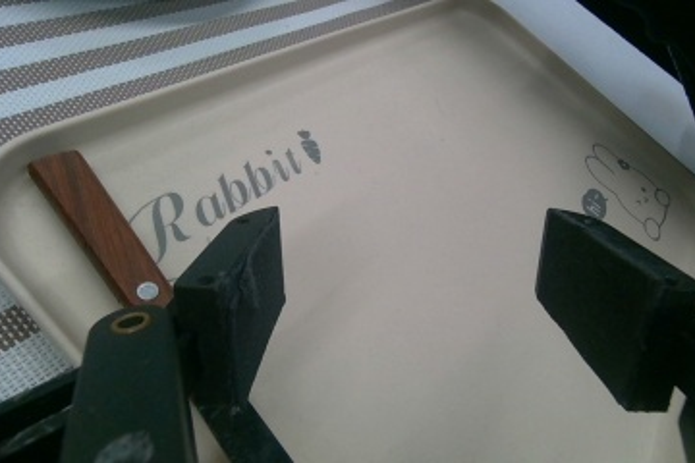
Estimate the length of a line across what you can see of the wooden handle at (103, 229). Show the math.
Actual span ≈ 1.4 cm
Opposite edges: (84, 243), (123, 216)
Span in the image = sqrt((123 - 84)^2 + (243 - 216)^2) = 47 px
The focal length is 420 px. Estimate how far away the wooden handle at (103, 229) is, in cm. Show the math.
Distance from the camera = focal length * actual span / span in the image = 420 * 1.4 / 47 = 12.5 cm
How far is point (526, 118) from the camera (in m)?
0.296
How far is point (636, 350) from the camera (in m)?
0.075
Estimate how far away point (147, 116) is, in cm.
17.1
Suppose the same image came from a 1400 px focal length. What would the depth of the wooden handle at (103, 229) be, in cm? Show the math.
Distance from the camera = focal length * actual span / span in the image = 1400 * 1.4 / 47 = 41.7 cm
